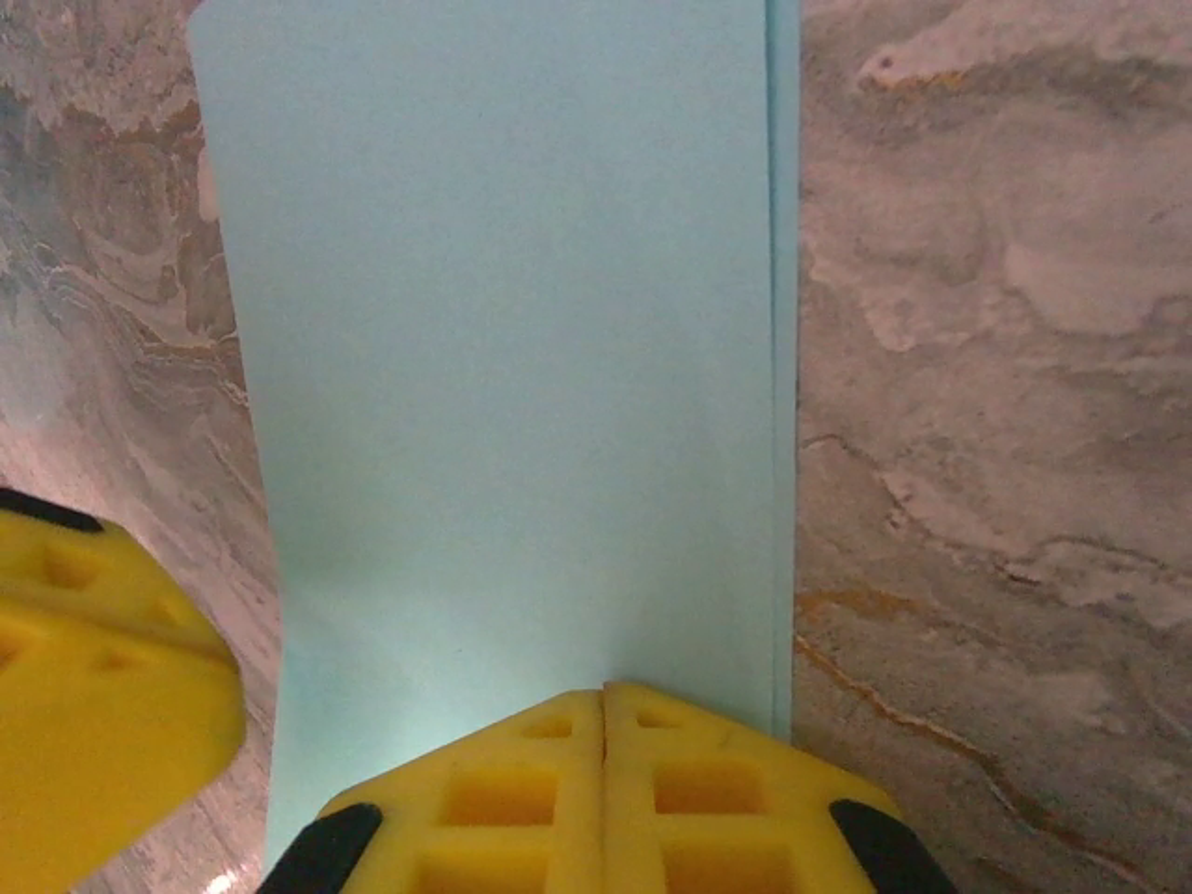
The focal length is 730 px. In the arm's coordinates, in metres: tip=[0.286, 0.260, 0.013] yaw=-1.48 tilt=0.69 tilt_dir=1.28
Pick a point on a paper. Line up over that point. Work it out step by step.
Paper: pixel (498, 224)
Where the gripper would land: (615, 716)
Offset right in the picture ≈ -0.015 m
Offset up in the picture ≈ 0.063 m
Picture right, in the arm's axes = (cos(yaw), sin(yaw)) = (cos(-1.48), sin(-1.48)) = (0.091, -0.996)
Picture up, in the arm's axes = (-sin(yaw), cos(yaw)) = (0.996, 0.091)
Move = offset right × picture right + offset up × picture up = -0.015 × (0.091, -0.996) + 0.063 × (0.996, 0.091) = (0.061, 0.021) m
Goal = tip + move = (0.286, 0.260) + (0.061, 0.021) = (0.347, 0.281) m
Distance to move = √(0.061² + 0.021²) = 0.065 m
Lined up to begin with (within 0.02 m)? 0.065 ≥ 0.02, so no
